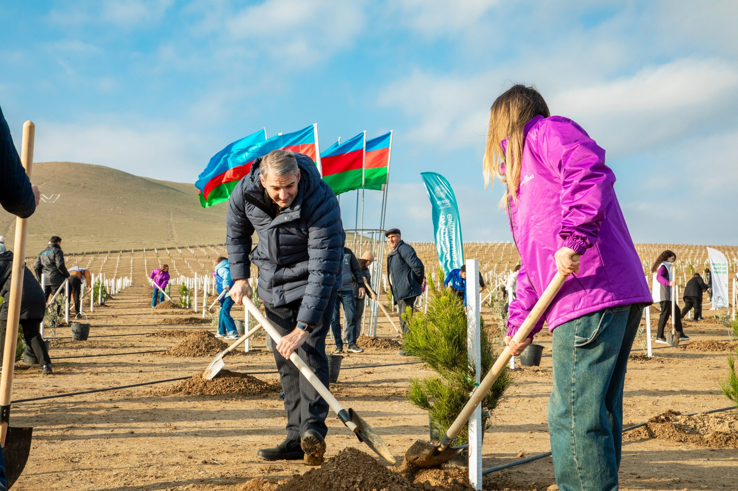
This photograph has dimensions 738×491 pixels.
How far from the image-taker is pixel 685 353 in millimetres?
9906

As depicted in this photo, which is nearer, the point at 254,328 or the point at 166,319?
the point at 254,328

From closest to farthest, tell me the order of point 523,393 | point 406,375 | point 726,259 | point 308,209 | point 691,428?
point 308,209
point 691,428
point 523,393
point 406,375
point 726,259

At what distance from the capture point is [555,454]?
2.23 m

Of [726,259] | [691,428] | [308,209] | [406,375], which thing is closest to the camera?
[308,209]

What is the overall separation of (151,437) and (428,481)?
2.50 metres

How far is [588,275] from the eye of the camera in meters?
2.17

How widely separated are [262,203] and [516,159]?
1687 mm

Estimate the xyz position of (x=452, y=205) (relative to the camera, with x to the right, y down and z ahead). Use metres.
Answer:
(1.58, -0.76, 10.40)

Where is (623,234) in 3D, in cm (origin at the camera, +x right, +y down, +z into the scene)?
(105, -5, 227)

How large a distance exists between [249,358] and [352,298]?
1.96 metres

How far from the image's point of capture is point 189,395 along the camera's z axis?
5984 mm

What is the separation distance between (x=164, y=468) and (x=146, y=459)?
29cm

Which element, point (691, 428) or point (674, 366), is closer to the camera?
point (691, 428)

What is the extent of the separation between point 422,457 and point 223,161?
9.36 meters

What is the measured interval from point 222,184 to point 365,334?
5429mm

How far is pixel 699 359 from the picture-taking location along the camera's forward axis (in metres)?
9.30

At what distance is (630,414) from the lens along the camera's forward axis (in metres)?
5.30

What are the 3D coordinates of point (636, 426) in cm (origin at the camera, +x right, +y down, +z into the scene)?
(217, 147, 444)

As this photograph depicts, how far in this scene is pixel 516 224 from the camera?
2.48 meters

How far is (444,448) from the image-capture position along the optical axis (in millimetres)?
2936

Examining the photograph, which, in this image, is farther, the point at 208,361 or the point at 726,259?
the point at 726,259

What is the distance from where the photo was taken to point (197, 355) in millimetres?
9367
